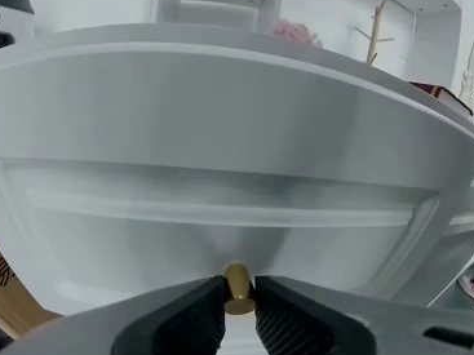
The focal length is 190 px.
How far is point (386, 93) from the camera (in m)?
0.075
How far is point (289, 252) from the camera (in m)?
0.106
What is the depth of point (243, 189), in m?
0.087
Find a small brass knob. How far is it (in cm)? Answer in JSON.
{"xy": [238, 289], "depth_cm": 8.8}
